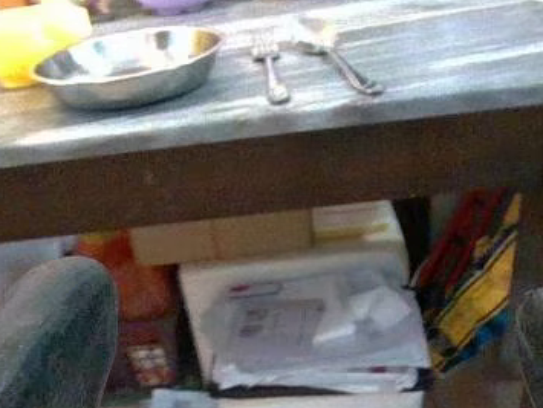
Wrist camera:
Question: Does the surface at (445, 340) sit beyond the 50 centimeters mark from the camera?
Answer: yep

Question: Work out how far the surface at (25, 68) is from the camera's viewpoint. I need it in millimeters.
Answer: approx. 555 millimeters

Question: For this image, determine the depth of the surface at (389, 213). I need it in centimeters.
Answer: approx. 110.4 centimeters

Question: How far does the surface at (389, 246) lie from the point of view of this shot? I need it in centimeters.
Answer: approx. 103.0 centimeters

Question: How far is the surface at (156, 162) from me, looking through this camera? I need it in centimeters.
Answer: approx. 47.8 centimeters

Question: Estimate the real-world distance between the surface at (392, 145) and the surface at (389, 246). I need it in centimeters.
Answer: approx. 57.7 centimeters

